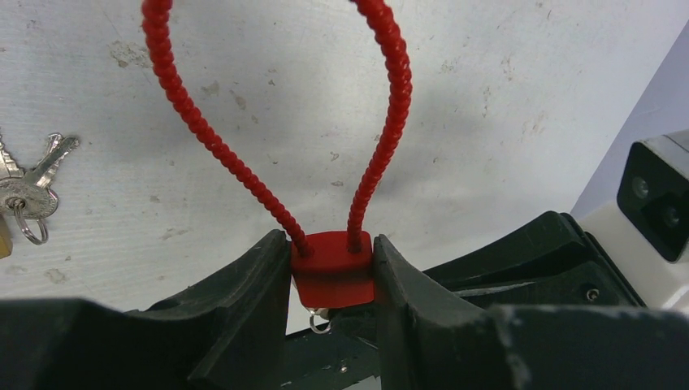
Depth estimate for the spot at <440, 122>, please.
approx. 29.1 cm
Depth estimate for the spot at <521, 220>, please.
approx. 49.2 cm
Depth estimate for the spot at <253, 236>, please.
approx. 24.4 cm
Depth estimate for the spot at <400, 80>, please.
approx. 9.6 cm
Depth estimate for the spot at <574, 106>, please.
approx. 40.8 cm
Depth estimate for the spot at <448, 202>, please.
approx. 36.1 cm
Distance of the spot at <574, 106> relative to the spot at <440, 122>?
approx. 22.8 cm
